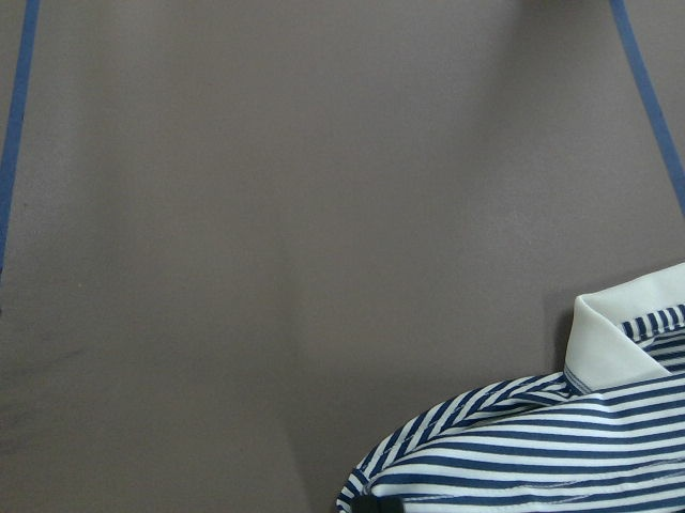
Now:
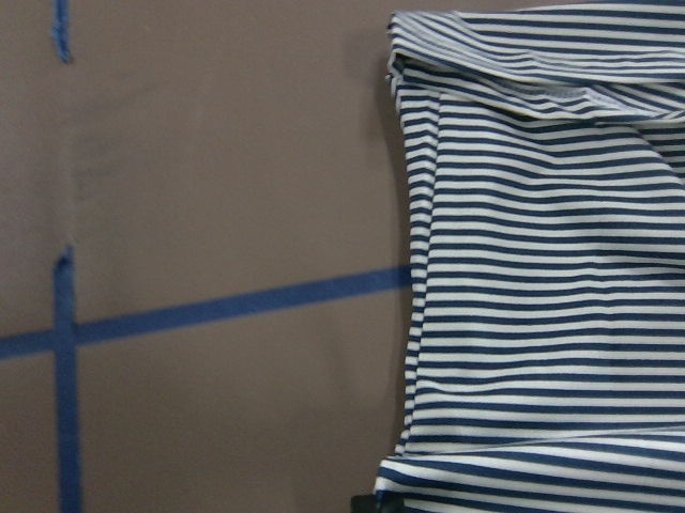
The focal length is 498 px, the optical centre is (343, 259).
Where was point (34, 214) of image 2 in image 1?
out of view
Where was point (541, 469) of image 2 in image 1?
out of view
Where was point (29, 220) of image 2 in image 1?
out of view
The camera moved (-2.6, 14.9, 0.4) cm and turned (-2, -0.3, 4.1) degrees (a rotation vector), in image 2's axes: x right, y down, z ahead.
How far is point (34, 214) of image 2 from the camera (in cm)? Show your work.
Same point in image 1: out of view, so can't triangulate
Estimated depth ≈ 24.2 cm
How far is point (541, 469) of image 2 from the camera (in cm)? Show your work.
Same point in image 1: out of view, so can't triangulate
Estimated depth ≈ 19.3 cm
